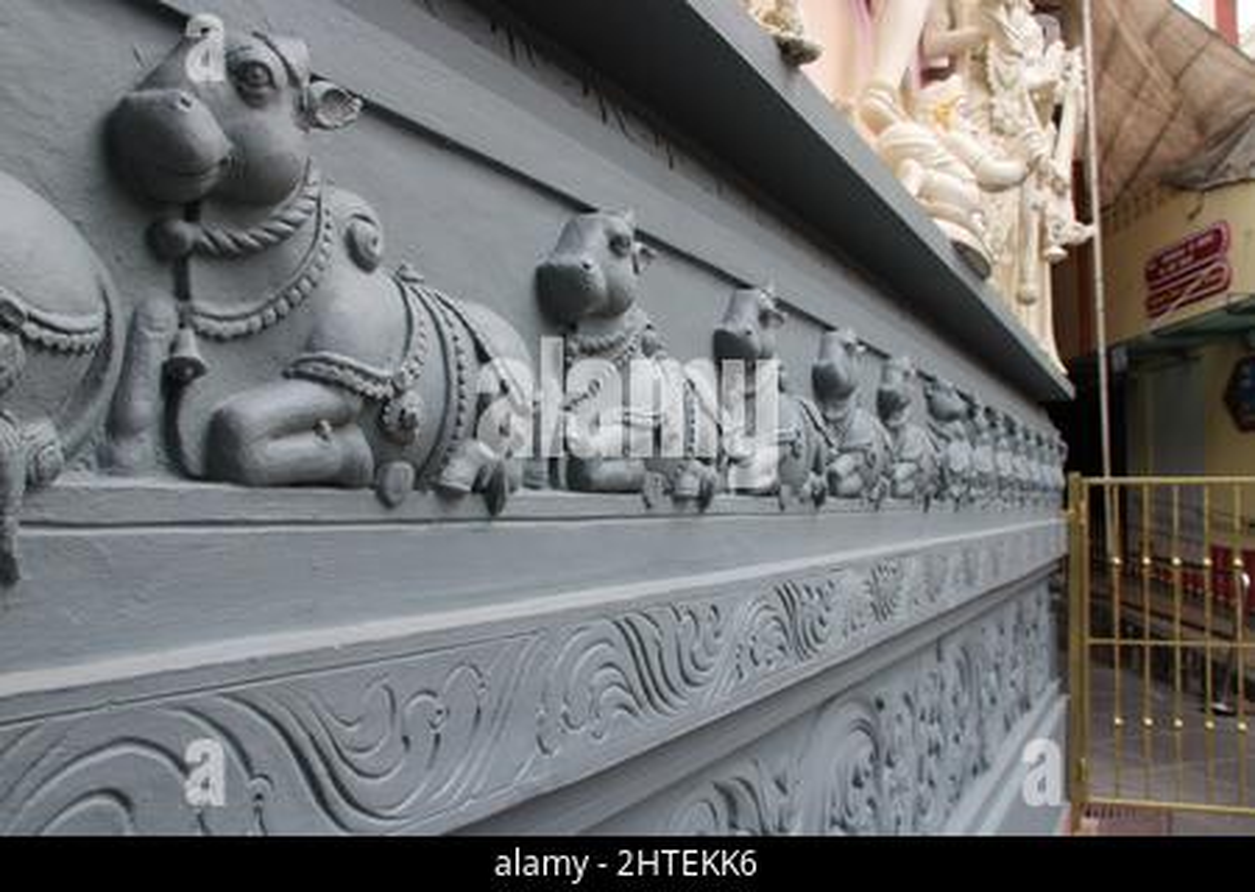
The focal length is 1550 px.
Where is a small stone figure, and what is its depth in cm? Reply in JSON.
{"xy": [620, 355], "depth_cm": 189.7}
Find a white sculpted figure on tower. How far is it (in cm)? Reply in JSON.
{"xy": [949, 165], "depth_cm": 373.4}
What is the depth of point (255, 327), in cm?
137.3
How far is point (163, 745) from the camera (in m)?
1.269
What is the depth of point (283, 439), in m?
1.369
